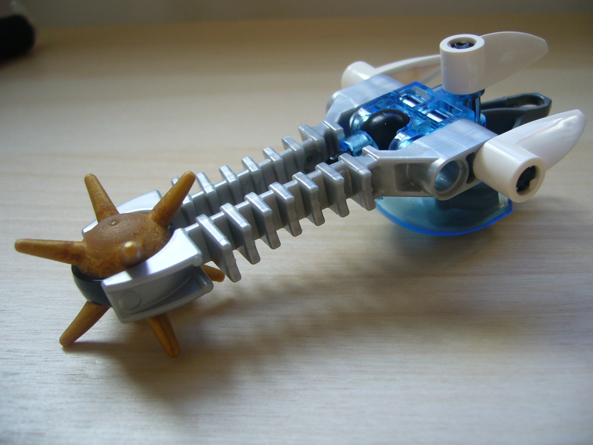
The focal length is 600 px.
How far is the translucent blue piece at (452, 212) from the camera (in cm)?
11.8
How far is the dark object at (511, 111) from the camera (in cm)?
11.5
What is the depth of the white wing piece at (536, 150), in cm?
9.6
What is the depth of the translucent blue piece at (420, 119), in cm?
10.8
